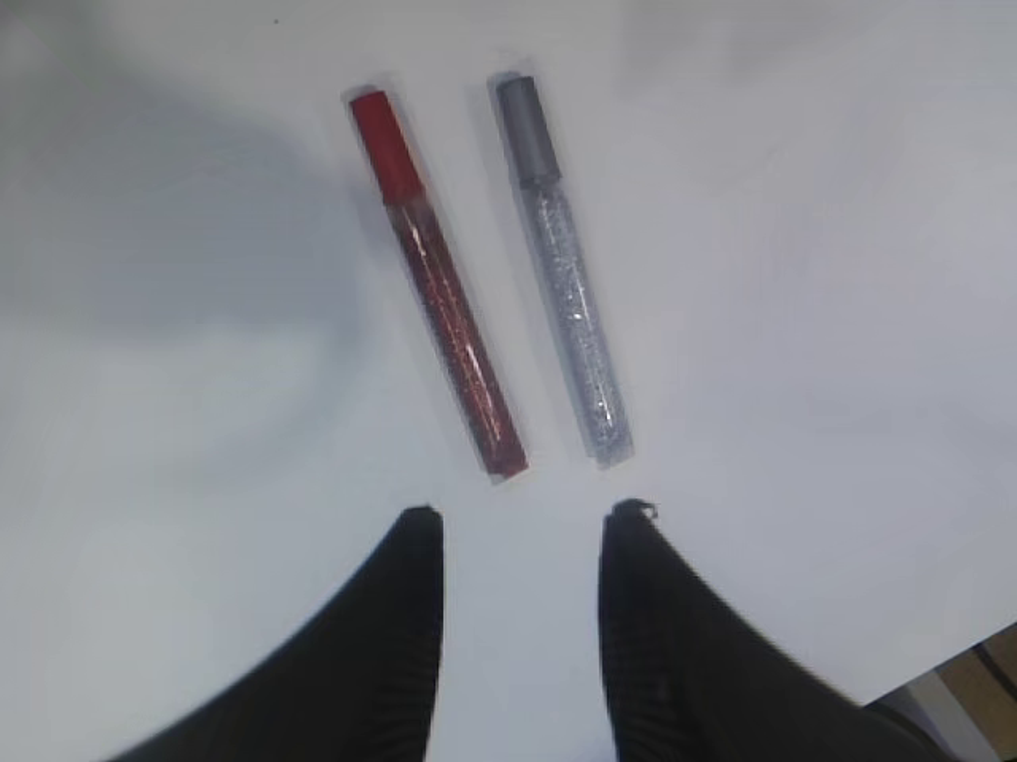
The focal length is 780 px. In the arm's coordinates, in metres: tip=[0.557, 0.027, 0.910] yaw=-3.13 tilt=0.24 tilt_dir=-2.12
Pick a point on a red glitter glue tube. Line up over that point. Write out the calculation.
Red glitter glue tube: at (410, 213)
Spot straight below the gripper: (465, 384)
Offset right in the picture ≈ -0.016 m
Offset up in the picture ≈ 0.054 m
Picture right, in the arm's axes = (cos(yaw), sin(yaw)) = (cos(-3.13), sin(-3.13)) = (-1.000, -0.012)
Picture up, in the arm's axes = (-sin(yaw), cos(yaw)) = (0.012, -1.000)
Move = offset right × picture right + offset up × picture up = -0.016 × (-1.000, -0.012) + 0.054 × (0.012, -1.000) = (0.017, -0.054) m
New position = tip + move = (0.557, 0.027) + (0.017, -0.054) = (0.574, -0.027) m
Distance to move = √(0.017² + (-0.054)²) = 0.057 m
Lined up before the move (within 0.02 m)? 0.057 ≥ 0.02, so no
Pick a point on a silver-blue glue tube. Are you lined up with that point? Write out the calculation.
Silver-blue glue tube: at (595, 389)
Spot straight below the gripper: (465, 384)
Offset right in the picture ≈ 0.044 m
Offset up in the picture ≈ -0.003 m
Picture right, in the arm's axes = (cos(yaw), sin(yaw)) = (cos(-3.13), sin(-3.13)) = (-1.000, -0.012)
Picture up, in the arm's axes = (-sin(yaw), cos(yaw)) = (0.012, -1.000)
Move = offset right × picture right + offset up × picture up = 0.044 × (-1.000, -0.012) + (-0.003) × (0.012, -1.000) = (-0.044, 0.002) m
New position = tip + move = (0.557, 0.027) + (-0.044, 0.002) = (0.513, 0.029) m
Distance to move = √((-0.044)² + 0.002²) = 0.044 m
Lined up (within 0.02 m)? 0.044 ≥ 0.02, so no
